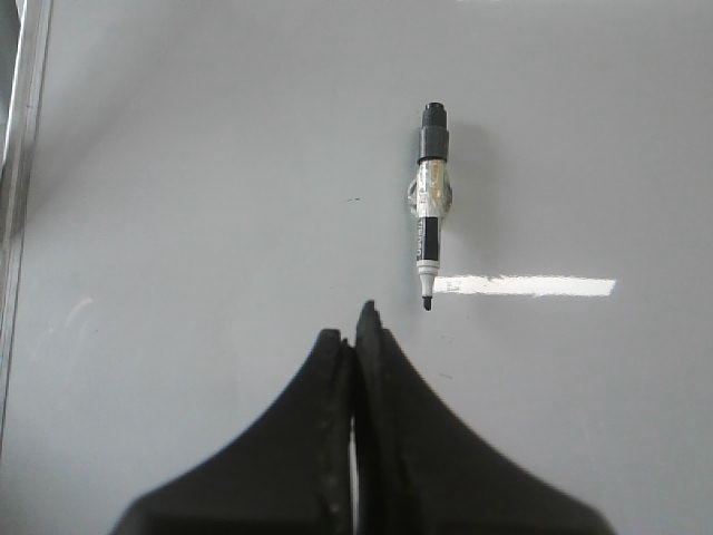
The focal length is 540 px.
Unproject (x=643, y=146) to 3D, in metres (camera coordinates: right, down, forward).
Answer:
(0.193, -0.065, 0.371)

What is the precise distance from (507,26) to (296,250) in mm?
218

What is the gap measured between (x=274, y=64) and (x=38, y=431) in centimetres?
29.7

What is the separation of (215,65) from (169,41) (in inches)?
1.56

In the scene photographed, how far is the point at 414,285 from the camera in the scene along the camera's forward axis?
36.5cm

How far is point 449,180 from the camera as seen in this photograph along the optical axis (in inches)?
14.33

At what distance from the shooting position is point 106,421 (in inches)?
14.24

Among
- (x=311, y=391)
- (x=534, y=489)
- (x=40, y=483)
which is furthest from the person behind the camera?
(x=40, y=483)

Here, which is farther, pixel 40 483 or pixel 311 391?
pixel 40 483

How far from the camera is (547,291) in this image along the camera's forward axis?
1.178 feet

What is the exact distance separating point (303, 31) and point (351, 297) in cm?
19.6

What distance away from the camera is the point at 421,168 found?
35.6 centimetres

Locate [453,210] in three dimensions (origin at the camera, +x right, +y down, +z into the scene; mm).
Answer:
(66, -22, 372)

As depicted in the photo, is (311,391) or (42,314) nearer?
(311,391)

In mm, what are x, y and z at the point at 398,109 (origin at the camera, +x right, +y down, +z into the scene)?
(29, -94, 385)

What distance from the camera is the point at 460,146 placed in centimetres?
37.9

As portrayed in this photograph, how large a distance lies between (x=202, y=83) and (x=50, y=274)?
170 millimetres

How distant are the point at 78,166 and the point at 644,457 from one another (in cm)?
42.3

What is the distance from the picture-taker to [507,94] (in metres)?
0.383

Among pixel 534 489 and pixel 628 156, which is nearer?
pixel 534 489

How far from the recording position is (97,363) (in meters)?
0.368

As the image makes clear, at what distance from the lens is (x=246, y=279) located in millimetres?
372

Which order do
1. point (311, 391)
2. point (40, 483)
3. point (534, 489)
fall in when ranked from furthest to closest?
point (40, 483) > point (311, 391) > point (534, 489)
